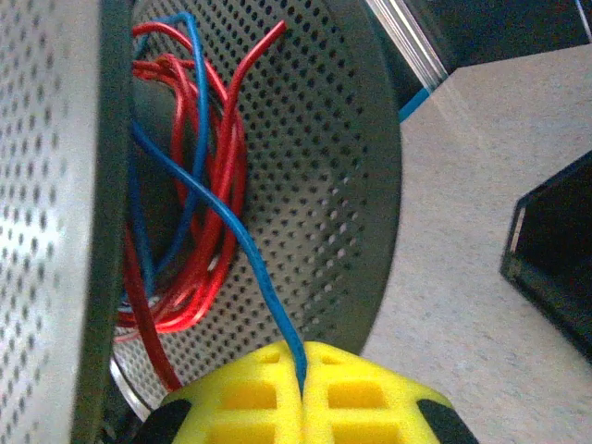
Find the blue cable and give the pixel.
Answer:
(249,250)

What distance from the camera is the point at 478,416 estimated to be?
25.5 cm

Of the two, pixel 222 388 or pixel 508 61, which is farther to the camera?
pixel 508 61

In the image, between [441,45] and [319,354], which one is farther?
[441,45]

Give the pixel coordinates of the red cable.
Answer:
[223, 169]

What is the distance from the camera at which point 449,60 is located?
2.339ft

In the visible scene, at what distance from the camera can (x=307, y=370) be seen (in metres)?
0.07

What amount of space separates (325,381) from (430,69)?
0.81 meters

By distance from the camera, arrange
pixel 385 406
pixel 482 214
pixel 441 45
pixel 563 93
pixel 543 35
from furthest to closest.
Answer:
pixel 441 45 → pixel 543 35 → pixel 563 93 → pixel 482 214 → pixel 385 406

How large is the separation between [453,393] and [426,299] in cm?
10.1

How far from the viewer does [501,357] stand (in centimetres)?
27.2

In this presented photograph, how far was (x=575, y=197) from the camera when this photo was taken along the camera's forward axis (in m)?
0.25

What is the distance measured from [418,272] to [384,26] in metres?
0.55

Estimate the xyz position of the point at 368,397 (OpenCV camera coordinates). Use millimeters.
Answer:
(14, 35, 73)

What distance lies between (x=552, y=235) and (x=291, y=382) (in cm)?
27.3

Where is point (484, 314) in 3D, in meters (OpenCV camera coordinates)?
(0.160, 0.076, 0.307)

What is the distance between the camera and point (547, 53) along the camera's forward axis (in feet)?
1.71

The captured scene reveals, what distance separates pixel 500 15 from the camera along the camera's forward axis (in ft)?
1.77

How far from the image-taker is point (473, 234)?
37.8 centimetres
